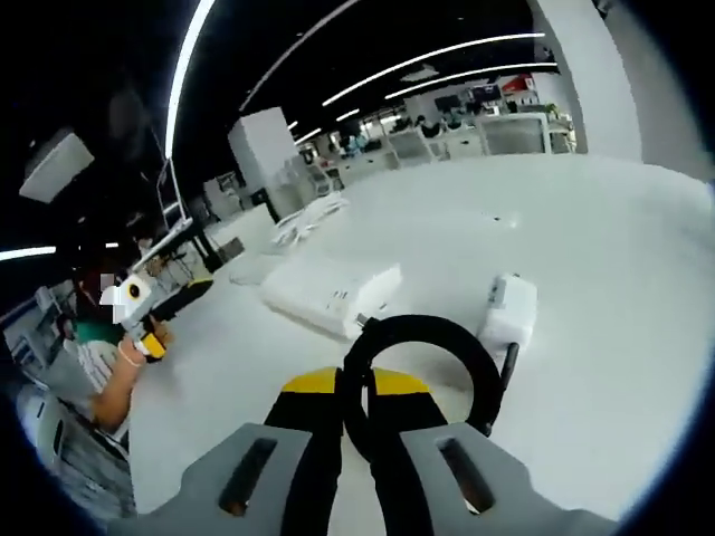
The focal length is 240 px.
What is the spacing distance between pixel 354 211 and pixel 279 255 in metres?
0.219

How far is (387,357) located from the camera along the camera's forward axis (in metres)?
0.180

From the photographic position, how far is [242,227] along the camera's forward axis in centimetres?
204.3

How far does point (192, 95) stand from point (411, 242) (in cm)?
381.9

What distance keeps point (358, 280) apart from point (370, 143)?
4.226m

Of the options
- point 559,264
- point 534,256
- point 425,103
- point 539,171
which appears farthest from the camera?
point 425,103

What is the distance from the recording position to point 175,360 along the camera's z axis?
0.291 meters

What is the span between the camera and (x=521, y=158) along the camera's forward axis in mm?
560

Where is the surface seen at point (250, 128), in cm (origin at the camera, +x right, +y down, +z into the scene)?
(-209.0, -271.4, 376.1)

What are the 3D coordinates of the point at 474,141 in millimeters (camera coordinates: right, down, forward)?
(1036, -1107, 1695)

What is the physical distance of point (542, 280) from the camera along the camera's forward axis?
17.2 centimetres

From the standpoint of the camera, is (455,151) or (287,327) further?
(455,151)

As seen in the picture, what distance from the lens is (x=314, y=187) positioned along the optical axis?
362.4 centimetres

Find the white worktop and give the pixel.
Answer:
(603,257)

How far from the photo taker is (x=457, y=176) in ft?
1.853

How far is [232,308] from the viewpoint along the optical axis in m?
0.374

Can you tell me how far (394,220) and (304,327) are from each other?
0.884ft

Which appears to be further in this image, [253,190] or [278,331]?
[253,190]
